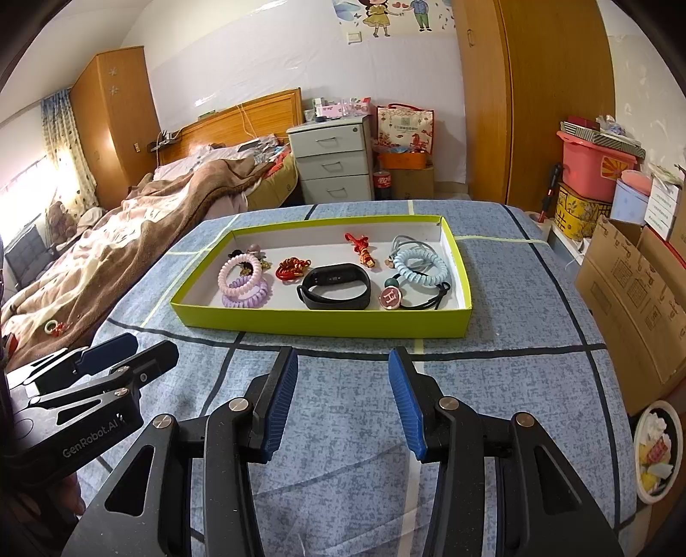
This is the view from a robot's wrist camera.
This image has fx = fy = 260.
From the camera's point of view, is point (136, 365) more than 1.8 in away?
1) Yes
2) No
1) Yes
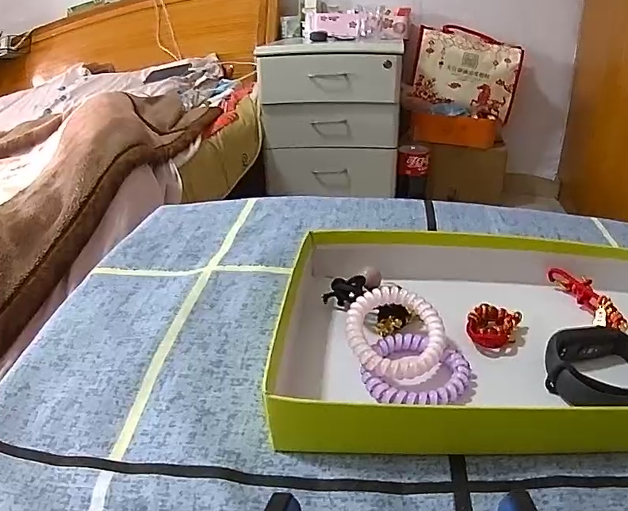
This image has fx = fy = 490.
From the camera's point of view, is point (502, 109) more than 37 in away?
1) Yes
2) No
1) Yes
